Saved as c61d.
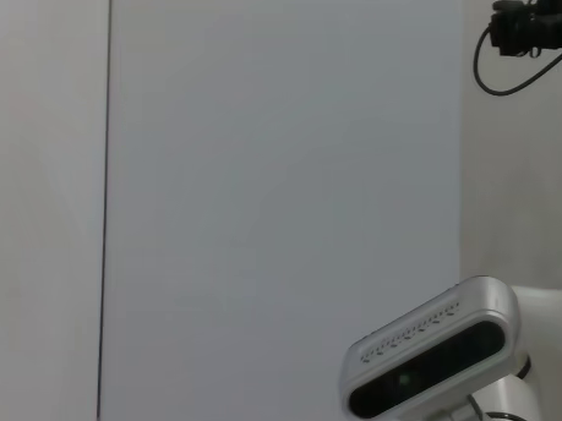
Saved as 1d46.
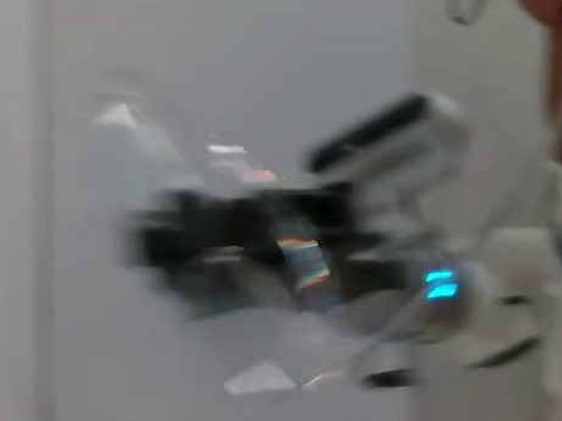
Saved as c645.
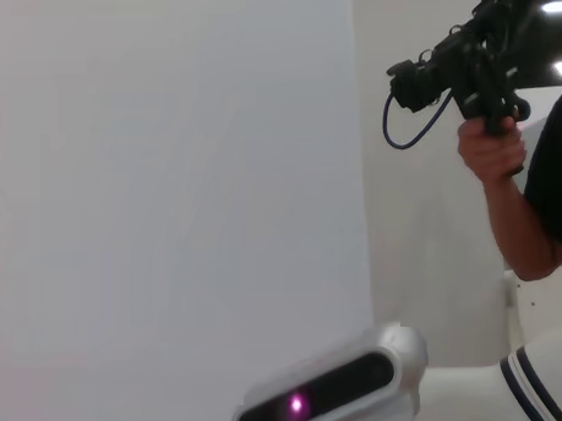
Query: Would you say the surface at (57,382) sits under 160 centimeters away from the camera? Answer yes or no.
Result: yes
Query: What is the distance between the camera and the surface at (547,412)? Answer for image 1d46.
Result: Measured from the camera, the surface at (547,412) is 176.7 centimeters away.
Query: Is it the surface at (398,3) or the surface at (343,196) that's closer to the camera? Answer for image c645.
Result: Between the surface at (398,3) and the surface at (343,196), the lens is nearest to the surface at (343,196).
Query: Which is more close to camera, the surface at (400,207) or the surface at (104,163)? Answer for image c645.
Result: Looking at the surface at (400,207) and the surface at (104,163), the camera sits closer to the surface at (104,163).
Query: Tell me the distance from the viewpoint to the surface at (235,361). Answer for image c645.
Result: Seen from the camera, the surface at (235,361) lies at a depth of 76.9 centimeters.
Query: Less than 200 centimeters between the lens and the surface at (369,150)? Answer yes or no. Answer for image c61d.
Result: yes
